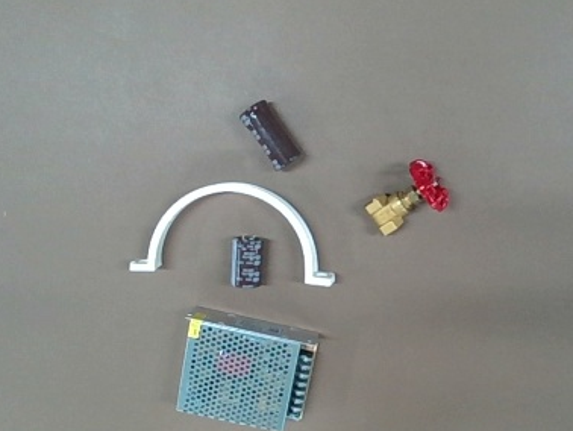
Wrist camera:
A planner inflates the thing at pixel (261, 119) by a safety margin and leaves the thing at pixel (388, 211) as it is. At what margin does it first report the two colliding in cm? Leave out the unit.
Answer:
7.8
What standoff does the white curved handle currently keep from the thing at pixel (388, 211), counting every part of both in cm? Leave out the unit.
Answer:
5.7
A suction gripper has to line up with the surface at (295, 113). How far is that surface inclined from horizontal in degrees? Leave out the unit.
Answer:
0
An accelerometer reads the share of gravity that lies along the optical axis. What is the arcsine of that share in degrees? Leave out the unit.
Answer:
80
